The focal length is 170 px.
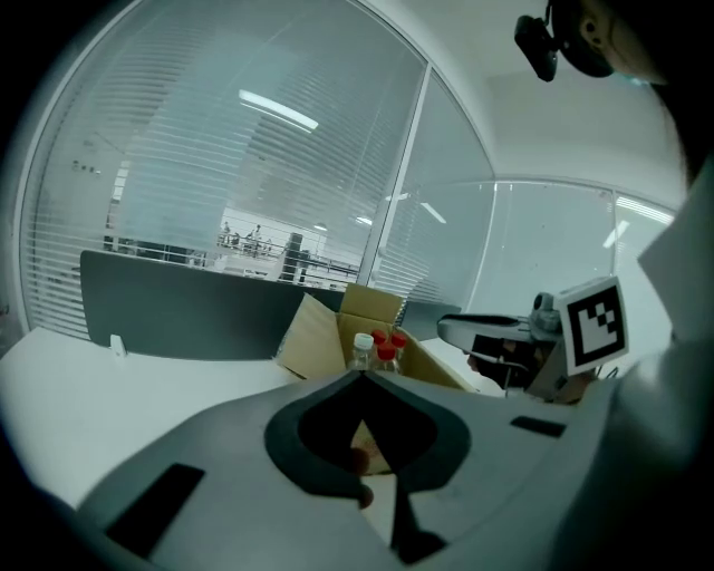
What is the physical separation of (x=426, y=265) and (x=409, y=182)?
0.425 metres

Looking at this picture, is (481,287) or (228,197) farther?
(481,287)

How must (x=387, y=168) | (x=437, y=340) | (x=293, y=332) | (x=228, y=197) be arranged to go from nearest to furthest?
(x=293, y=332) → (x=228, y=197) → (x=387, y=168) → (x=437, y=340)

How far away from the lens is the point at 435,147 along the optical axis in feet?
2.210

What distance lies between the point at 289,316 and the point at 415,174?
0.753m

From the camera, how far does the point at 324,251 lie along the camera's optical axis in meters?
0.536

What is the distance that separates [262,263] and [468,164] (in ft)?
4.502

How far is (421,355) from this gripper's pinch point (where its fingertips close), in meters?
0.303

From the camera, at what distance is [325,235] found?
52.2 cm

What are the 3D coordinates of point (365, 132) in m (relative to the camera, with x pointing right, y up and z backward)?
(0.019, 0.549, -0.471)

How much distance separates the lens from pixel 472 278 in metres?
1.362

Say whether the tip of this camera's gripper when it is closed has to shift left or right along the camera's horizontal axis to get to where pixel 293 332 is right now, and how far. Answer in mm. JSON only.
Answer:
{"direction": "left", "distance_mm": 95}

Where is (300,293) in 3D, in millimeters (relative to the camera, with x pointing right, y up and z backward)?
(-167, -21, -459)

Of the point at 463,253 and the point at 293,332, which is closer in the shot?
the point at 293,332

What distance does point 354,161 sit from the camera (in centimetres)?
48.9

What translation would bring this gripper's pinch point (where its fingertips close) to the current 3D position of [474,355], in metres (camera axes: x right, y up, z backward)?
(0.109, -0.017, -0.035)

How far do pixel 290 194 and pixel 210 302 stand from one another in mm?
357

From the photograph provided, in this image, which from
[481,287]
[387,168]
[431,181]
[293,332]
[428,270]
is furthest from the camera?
[481,287]

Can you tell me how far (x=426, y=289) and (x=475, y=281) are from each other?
2.892 feet

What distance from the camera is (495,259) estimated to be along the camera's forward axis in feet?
4.272

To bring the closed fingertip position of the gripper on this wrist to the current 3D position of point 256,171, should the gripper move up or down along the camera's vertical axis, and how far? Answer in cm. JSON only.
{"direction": "up", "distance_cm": 36.2}

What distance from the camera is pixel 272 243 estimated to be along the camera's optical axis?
44.1 cm

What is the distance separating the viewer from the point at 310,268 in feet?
1.721

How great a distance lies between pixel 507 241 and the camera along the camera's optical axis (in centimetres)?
123.0

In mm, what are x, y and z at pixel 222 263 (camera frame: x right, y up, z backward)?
(-371, 62, -378)

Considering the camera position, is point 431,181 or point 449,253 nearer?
point 431,181

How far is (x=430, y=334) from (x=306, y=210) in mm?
999
